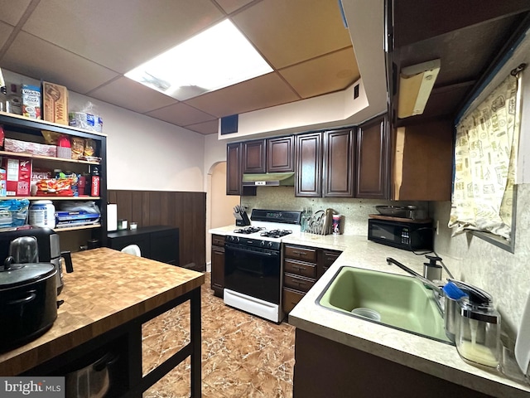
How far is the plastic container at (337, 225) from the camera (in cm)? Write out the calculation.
Edge pixels: (336, 214), (336, 234)
Real size ≈ 27.5 cm
Apparent size = 234 − 214 = 20 px
Focal length ≈ 210 px
Distance = focal length × real size ÷ apparent size = 210 × 27.5 ÷ 20 = 288.8 cm
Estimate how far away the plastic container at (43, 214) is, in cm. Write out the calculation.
Edge pixels: (42, 200), (42, 227)
Real size ≈ 23.9 cm
Apparent size = 227 − 200 = 27 px
Distance = focal length × real size ÷ apparent size = 210 × 23.9 ÷ 27 = 185.9 cm
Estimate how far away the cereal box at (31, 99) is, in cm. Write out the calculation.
Edge pixels: (31, 84), (31, 118)
Real size ≈ 28.7 cm
Apparent size = 118 − 84 = 34 px
Distance = focal length × real size ÷ apparent size = 210 × 28.7 ÷ 34 = 177.3 cm
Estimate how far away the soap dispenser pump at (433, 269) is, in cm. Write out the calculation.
Edge pixels: (432, 255), (432, 281)
Real size ≈ 14.9 cm
Apparent size = 281 − 255 = 26 px
Distance = focal length × real size ÷ apparent size = 210 × 14.9 ÷ 26 = 120.3 cm
